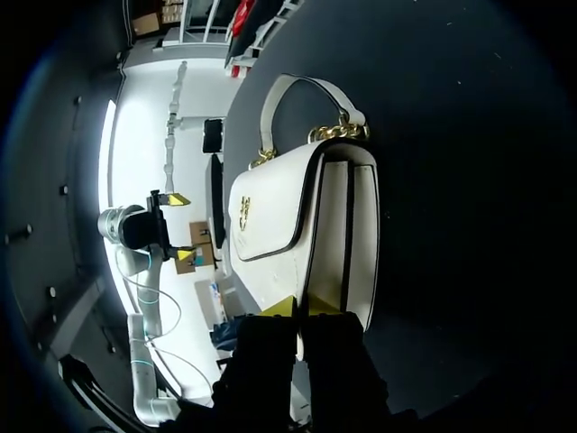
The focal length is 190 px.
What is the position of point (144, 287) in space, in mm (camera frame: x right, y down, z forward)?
(-513, 212, 453)

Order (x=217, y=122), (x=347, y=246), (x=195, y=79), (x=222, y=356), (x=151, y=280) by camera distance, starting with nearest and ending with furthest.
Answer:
(x=347, y=246) → (x=151, y=280) → (x=217, y=122) → (x=195, y=79) → (x=222, y=356)

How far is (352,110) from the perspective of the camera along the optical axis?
0.354 feet

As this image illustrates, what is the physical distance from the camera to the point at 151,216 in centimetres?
29.7

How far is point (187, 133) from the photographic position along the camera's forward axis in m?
2.268

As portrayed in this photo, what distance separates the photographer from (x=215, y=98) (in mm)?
2437

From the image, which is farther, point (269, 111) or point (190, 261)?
point (190, 261)

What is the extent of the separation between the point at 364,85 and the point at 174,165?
2.934m

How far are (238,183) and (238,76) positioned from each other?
3.543m

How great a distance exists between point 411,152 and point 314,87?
125mm

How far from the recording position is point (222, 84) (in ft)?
7.957

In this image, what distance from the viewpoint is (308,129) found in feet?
0.557

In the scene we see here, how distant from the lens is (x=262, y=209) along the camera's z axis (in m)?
0.135

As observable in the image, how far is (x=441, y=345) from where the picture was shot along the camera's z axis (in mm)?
70

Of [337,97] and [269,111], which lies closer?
[337,97]

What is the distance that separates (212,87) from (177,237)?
251.3 centimetres

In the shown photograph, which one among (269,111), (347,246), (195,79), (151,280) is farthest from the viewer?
(195,79)

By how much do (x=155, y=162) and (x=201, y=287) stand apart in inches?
80.68

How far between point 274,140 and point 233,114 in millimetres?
382

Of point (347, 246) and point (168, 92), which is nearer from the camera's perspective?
point (347, 246)

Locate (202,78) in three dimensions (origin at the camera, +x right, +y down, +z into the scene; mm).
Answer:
(-1620, -2431, 2203)

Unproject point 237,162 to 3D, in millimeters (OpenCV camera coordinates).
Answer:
(-154, -153, 446)

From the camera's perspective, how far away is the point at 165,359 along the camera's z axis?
2.161 m
